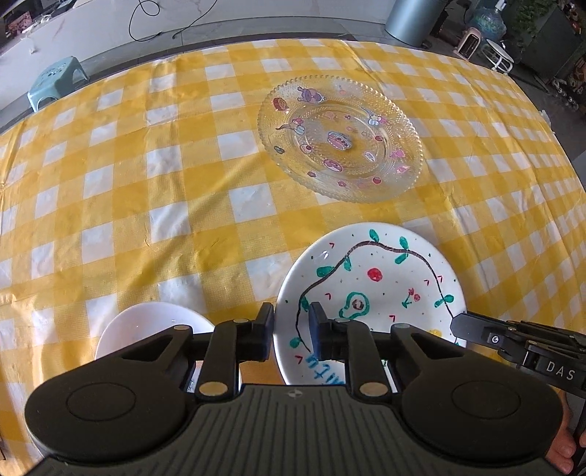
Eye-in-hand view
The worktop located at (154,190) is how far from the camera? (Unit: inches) roughly 7.4 in
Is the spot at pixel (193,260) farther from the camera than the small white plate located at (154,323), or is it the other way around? the spot at pixel (193,260)
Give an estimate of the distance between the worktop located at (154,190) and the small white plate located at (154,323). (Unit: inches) roughly 3.9 in
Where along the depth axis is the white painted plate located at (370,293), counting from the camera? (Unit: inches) roughly 7.1 in
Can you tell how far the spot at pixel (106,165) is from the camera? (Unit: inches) roughly 7.4 in
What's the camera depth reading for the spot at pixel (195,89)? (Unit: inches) roughly 9.0 in
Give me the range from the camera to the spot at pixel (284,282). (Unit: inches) roughly 6.5 in
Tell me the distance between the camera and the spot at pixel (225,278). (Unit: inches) roughly 6.9 in
